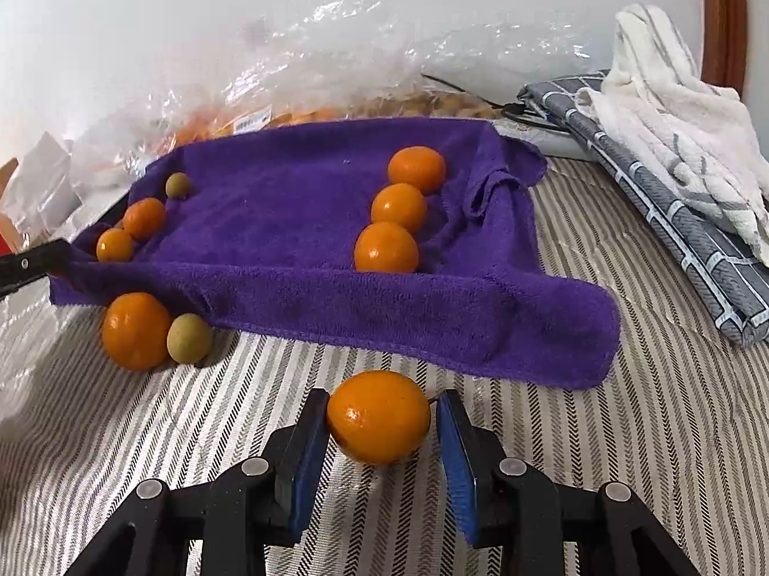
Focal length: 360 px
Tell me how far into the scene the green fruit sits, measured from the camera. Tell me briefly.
Depth: 0.155 m.
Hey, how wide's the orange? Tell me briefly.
Just about 0.030 m.
